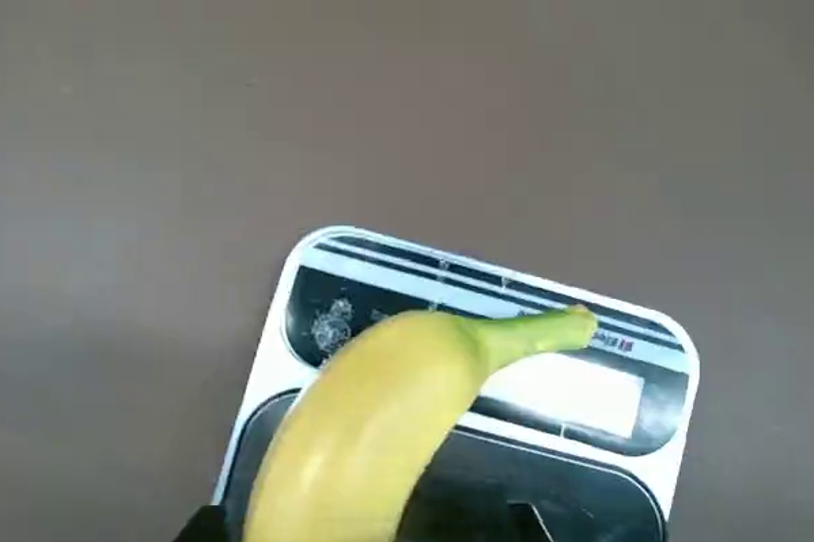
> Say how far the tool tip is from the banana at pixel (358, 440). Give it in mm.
About 42 mm
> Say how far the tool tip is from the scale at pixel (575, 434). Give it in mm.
About 75 mm
